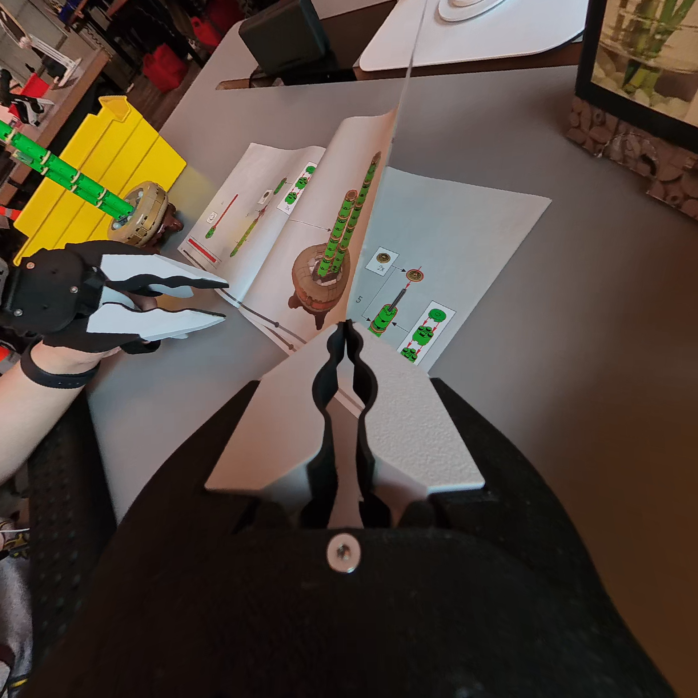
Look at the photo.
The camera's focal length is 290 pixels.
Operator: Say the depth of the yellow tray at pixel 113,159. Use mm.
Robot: about 423mm
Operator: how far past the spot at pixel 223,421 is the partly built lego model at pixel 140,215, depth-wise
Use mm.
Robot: about 291mm
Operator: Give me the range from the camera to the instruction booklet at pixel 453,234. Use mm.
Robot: about 199mm
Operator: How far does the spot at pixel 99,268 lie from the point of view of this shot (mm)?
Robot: about 245mm
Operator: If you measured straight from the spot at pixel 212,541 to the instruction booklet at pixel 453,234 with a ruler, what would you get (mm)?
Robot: about 207mm
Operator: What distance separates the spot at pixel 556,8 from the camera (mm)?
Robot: about 214mm
